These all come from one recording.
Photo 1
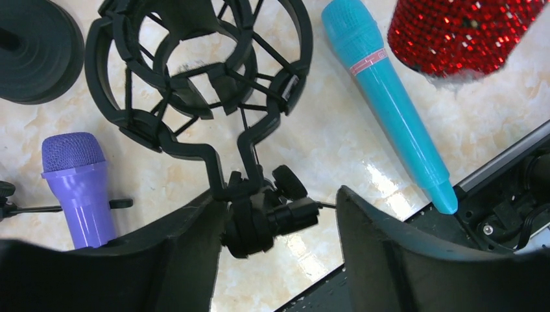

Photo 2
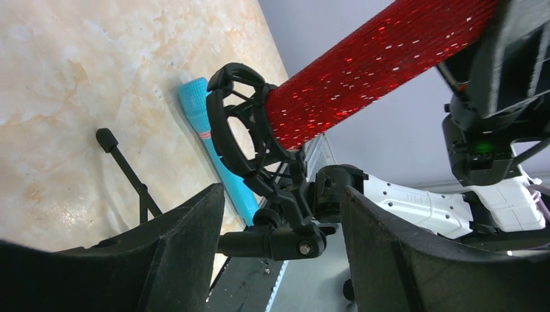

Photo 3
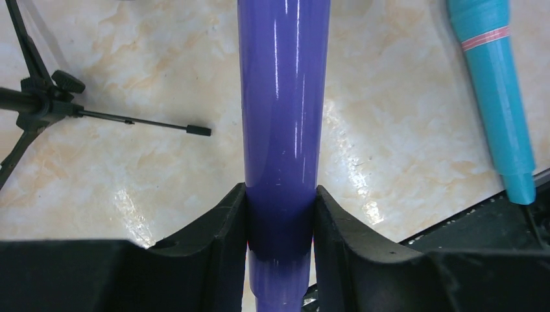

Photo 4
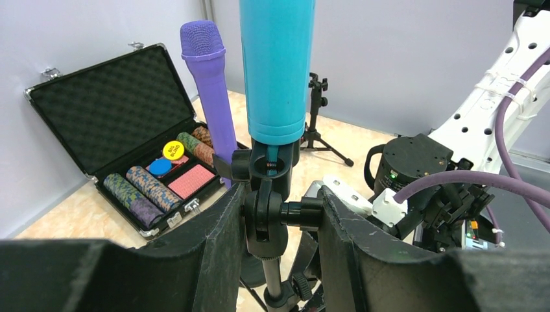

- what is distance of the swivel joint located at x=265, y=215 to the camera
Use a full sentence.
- In camera coordinates, the swivel joint located at x=265, y=215 has a depth of 125 mm.
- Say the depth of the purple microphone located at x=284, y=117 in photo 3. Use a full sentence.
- The range from the camera to the purple microphone located at x=284, y=117 in photo 3 is 101 mm.
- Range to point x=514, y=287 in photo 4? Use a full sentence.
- Point x=514, y=287 in photo 4 has a depth from the camera of 30 mm.
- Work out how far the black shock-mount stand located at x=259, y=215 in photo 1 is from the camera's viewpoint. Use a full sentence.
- The z-distance from the camera to the black shock-mount stand located at x=259, y=215 in photo 1 is 98 mm.
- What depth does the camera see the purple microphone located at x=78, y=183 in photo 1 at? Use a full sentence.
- Measured from the camera, the purple microphone located at x=78, y=183 in photo 1 is 234 mm away.
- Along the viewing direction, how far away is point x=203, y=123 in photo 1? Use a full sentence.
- Seen from the camera, point x=203, y=123 in photo 1 lies at a depth of 292 mm.
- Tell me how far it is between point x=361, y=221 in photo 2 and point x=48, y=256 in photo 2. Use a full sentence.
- Point x=361, y=221 in photo 2 and point x=48, y=256 in photo 2 sit about 93 mm from each other.
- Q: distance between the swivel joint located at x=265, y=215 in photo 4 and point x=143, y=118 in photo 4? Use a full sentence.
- Point x=143, y=118 in photo 4 lies at a distance from the swivel joint located at x=265, y=215 in photo 4 of about 652 mm.
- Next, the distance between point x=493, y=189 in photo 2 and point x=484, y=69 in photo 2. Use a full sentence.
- The direct distance between point x=493, y=189 in photo 2 and point x=484, y=69 in photo 2 works out to 291 mm.
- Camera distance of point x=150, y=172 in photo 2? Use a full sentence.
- In camera coordinates, point x=150, y=172 in photo 2 has a depth of 303 mm.
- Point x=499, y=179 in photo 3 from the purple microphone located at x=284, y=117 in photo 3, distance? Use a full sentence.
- The purple microphone located at x=284, y=117 in photo 3 lies at a distance from point x=499, y=179 in photo 3 of about 310 mm.
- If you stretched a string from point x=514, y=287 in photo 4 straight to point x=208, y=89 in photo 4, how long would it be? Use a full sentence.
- Measured in 3D, the distance from point x=514, y=287 in photo 4 to point x=208, y=89 in photo 4 is 329 mm.
